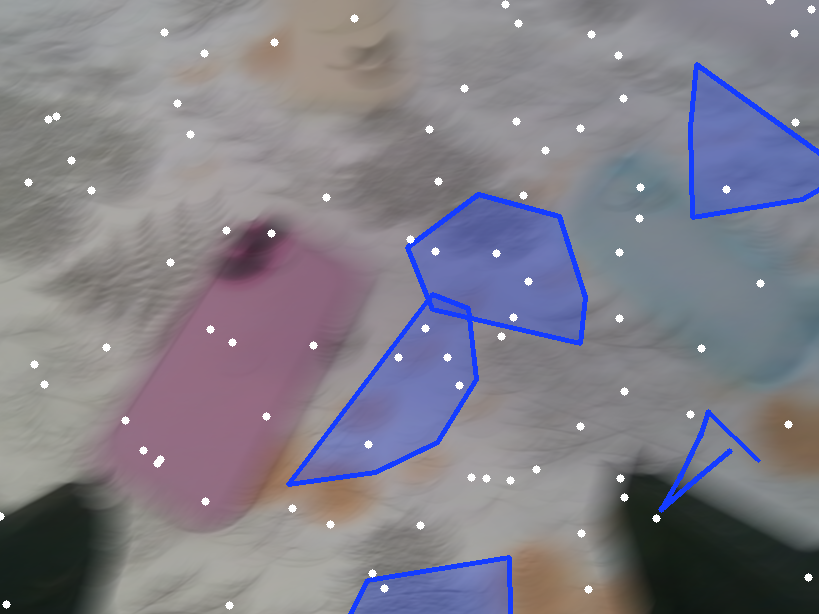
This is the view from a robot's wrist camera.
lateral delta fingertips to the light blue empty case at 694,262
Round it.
Right: 19 cm.
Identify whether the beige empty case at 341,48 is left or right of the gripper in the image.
Left.
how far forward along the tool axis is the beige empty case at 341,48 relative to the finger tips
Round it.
About 30 cm.
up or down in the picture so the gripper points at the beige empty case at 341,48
Up.
